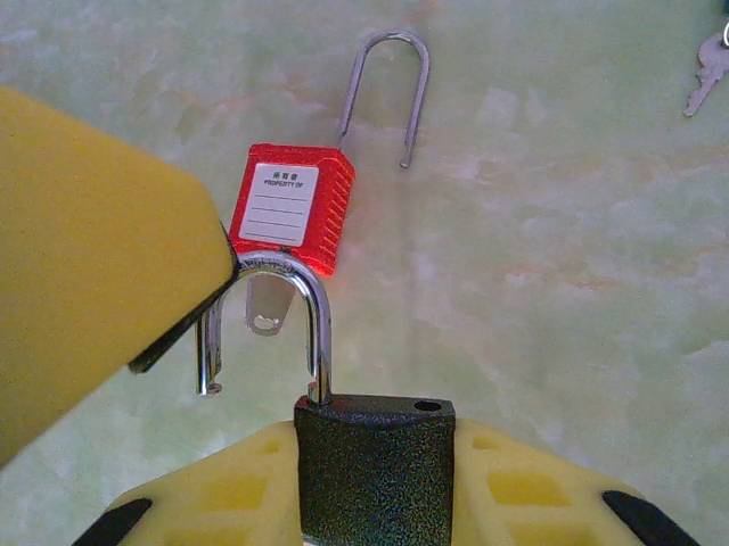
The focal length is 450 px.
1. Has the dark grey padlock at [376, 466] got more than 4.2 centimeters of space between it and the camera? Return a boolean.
true
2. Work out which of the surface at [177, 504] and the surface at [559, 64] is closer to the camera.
the surface at [177, 504]
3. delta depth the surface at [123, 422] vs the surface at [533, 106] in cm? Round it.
3 centimeters
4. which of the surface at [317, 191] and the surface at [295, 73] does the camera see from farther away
the surface at [295, 73]
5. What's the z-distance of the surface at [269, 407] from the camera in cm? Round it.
17 centimeters
